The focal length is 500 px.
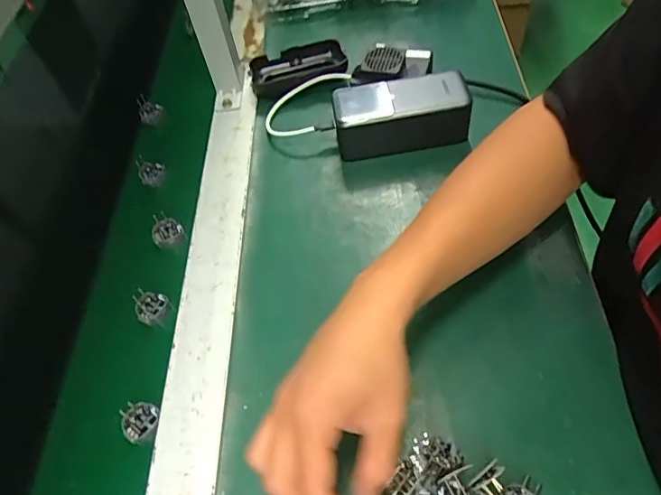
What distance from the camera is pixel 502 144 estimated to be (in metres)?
0.375

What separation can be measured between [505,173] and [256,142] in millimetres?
274

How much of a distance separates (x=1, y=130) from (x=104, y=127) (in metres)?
0.200

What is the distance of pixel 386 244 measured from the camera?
1.493 ft

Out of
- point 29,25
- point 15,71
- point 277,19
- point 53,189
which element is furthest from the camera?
point 53,189

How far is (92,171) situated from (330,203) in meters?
0.859

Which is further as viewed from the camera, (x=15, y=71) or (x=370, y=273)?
(x=15, y=71)

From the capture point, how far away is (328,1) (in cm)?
64.8

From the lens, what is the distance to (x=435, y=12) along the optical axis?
0.633 meters

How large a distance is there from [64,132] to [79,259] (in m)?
0.313

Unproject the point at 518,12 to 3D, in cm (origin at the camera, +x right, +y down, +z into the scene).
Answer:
(56.3, -70.4, 150.6)

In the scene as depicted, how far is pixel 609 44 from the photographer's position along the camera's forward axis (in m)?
0.325

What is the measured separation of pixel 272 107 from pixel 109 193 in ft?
2.531

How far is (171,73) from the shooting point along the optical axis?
95.7 centimetres

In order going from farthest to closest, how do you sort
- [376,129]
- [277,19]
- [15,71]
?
[15,71]
[277,19]
[376,129]

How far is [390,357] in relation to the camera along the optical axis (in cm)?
29.4

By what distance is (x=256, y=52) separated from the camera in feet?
2.118

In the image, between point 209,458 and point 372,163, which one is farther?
point 372,163

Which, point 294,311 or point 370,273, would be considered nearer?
point 370,273

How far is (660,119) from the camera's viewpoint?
27.9cm

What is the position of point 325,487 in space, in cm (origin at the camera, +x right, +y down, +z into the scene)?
(-0.3, 13.1, 27.4)

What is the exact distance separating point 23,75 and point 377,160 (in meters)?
0.730

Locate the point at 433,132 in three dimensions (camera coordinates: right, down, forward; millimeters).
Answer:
(101, -112, 489)
